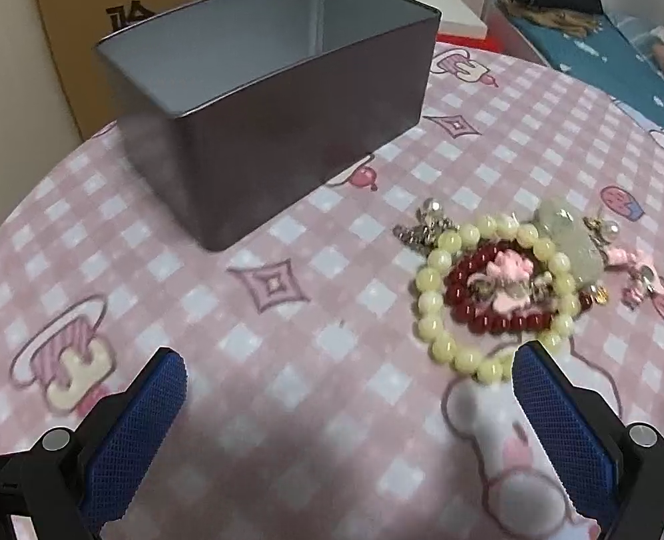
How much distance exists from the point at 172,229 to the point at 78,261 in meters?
0.047

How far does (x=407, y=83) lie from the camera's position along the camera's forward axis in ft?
0.607

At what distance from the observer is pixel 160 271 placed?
0.160 meters

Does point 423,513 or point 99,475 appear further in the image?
point 423,513

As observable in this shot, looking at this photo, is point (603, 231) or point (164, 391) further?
point (603, 231)

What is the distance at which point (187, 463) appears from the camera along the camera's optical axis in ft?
0.391

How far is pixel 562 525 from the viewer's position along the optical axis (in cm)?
10.7

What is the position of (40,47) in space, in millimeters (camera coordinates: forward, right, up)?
(612, -624, 451)

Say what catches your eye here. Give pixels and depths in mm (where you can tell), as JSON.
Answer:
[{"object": "dark red bead bracelet", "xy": [492, 323]}, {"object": "open empty grey tin box", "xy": [280, 89], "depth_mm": 131}, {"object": "cream bead bracelet", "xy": [441, 302]}, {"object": "pink checked round table", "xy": [286, 463], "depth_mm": 122}]

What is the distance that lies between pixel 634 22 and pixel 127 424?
75.17 inches

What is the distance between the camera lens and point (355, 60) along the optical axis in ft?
0.484

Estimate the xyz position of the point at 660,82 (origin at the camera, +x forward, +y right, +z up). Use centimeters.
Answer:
(95.1, 111.2, 61.1)

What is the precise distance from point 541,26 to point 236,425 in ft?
4.613

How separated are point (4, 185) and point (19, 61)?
0.247 meters

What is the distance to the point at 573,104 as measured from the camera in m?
0.251

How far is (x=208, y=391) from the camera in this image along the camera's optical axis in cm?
13.4

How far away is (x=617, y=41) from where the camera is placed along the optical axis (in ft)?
3.555

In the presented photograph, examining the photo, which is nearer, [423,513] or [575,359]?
[423,513]
